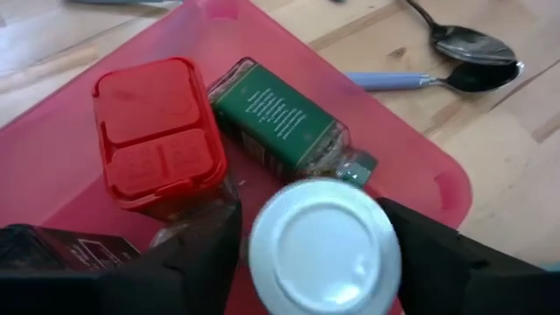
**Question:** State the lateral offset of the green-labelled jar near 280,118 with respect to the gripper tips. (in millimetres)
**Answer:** Left by 12 millimetres.

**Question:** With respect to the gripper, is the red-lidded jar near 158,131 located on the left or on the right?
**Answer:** Left.

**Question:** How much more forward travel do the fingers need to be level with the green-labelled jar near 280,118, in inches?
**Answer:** ~2.6 inches.

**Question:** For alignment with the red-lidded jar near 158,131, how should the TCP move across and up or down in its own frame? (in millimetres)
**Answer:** Left by 60 millimetres and up by 27 millimetres.

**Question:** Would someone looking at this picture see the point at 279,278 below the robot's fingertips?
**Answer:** Yes.

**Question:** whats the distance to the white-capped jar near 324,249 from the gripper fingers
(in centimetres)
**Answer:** ~3.1 centimetres.

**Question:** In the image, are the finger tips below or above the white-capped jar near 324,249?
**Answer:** Above.

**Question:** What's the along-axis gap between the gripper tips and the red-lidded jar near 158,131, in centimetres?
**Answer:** ~1.4 centimetres.

